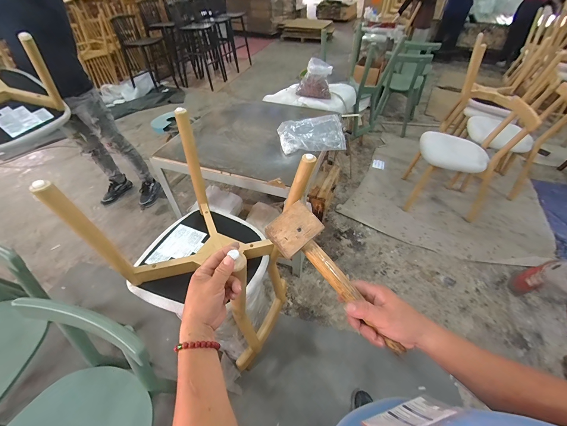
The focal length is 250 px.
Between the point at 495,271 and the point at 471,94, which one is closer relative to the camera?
the point at 495,271

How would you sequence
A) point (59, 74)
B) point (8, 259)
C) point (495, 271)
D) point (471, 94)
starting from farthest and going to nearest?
point (471, 94)
point (495, 271)
point (59, 74)
point (8, 259)

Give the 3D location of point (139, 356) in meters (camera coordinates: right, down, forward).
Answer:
(-0.335, 0.335, 0.583)

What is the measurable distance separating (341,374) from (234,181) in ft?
3.429

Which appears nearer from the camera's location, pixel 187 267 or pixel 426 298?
pixel 187 267

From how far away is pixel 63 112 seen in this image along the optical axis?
1.354 m

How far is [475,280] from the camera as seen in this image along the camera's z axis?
5.048 ft

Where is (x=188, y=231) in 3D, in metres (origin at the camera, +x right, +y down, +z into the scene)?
(-0.379, 0.074, 1.002)

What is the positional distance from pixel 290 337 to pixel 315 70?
1.612 m

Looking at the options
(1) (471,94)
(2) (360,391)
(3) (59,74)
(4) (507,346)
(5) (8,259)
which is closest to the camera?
(5) (8,259)

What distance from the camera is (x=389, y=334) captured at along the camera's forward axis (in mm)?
351

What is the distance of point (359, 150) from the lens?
2641 millimetres

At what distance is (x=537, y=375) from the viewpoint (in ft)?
0.999

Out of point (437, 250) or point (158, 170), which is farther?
point (437, 250)

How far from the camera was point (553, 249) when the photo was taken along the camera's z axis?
5.416ft

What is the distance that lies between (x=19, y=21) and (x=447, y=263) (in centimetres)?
272.9

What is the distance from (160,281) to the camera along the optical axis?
84.7 cm

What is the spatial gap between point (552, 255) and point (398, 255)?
98.3cm

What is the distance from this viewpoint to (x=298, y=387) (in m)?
1.153

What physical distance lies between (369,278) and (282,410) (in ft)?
2.823

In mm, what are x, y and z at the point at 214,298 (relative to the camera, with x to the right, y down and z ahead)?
(-103, 127, 375)

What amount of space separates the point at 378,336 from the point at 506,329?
142.1 cm

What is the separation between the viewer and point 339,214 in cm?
196.8
